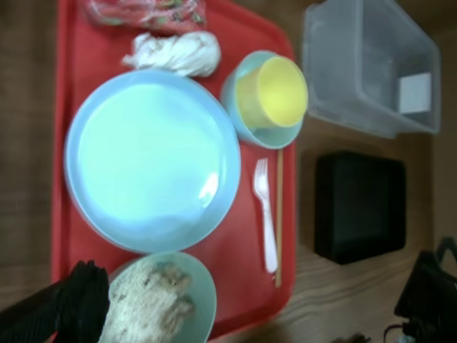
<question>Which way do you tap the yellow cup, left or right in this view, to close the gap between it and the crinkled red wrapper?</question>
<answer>left</answer>
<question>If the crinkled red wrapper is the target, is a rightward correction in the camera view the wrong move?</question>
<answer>yes</answer>
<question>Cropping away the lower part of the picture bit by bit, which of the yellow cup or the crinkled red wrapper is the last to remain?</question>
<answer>the crinkled red wrapper</answer>
